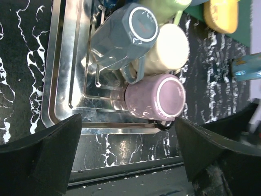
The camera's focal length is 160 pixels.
[INFO] the mauve mug at pixel 157,98 overall length: 11.7 cm
[INFO] gripper opening for the mauve mug at pixel 157,98: 7.9 cm
[INFO] the mauve mug at pixel 157,98 range from camera: 26.0 cm
